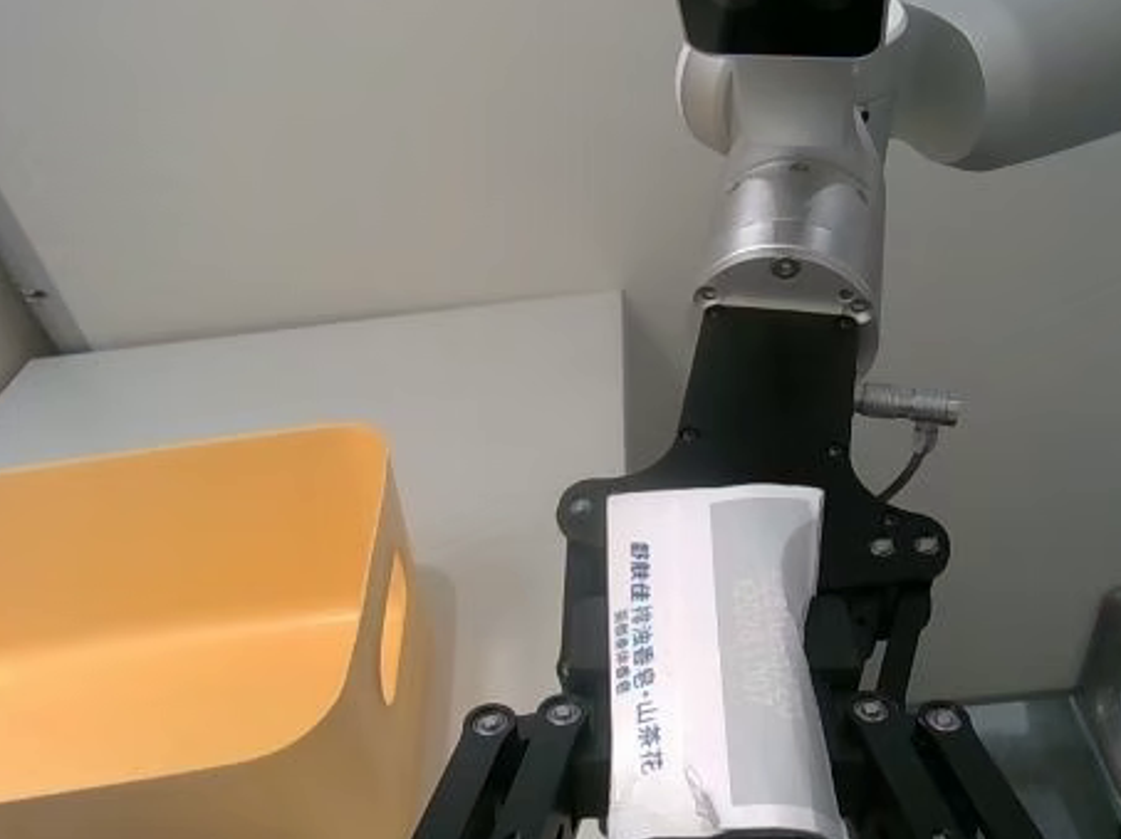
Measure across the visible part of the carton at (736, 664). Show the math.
Real span ≈ 3.0 cm
Endpoints: (610, 666), (808, 664)
Apparent span = √((808 − 610)² + (666 − 664)²) = 198 px
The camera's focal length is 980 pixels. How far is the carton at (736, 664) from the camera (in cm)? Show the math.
Distance = focal length × real span ÷ apparent span = 980 × 3.0 ÷ 198 = 14.8 cm
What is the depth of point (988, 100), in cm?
32.8
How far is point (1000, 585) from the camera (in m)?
1.233
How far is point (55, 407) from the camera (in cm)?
77.9
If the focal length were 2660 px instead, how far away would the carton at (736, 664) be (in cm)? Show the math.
Distance = focal length × real span ÷ apparent span = 2660 × 3.0 ÷ 198 = 40.3 cm
